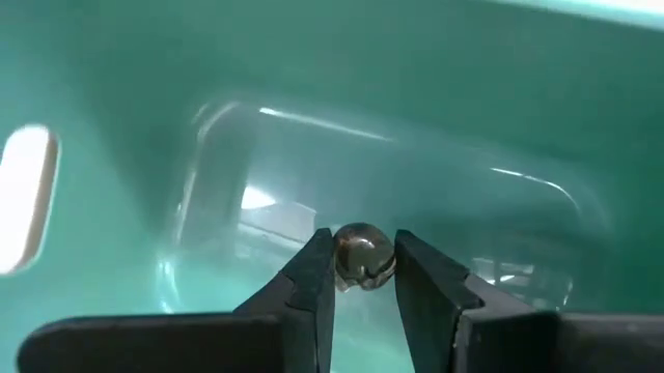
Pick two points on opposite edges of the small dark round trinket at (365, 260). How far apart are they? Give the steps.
True span: about 2.0 cm
Opposite edges: (365, 223), (365, 289)
Span in pixels = 289 - 223 = 66 px
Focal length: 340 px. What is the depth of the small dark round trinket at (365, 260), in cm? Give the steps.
Distance from the camera = focal length * true span / span in pixels = 340 * 2.0 / 66 = 10.3 cm
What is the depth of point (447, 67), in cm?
8.1
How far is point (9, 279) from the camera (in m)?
0.105
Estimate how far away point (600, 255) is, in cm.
11.7
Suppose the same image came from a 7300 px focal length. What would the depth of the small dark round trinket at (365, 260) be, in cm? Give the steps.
Distance from the camera = focal length * true span / span in pixels = 7300 * 2.0 / 66 = 221.2 cm
